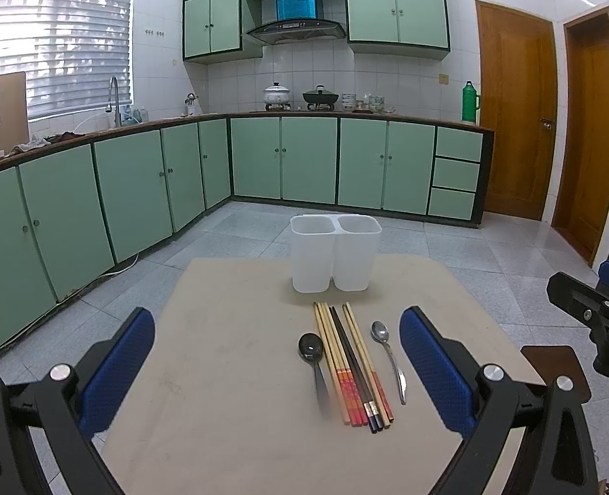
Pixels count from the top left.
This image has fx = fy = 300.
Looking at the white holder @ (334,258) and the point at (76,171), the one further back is the point at (76,171).
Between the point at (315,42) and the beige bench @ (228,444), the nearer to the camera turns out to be the beige bench @ (228,444).
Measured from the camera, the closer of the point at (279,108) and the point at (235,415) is the point at (235,415).
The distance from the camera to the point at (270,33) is 201 centimetres.
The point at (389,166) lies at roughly 212 centimetres from the camera.
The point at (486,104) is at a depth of 210 centimetres.
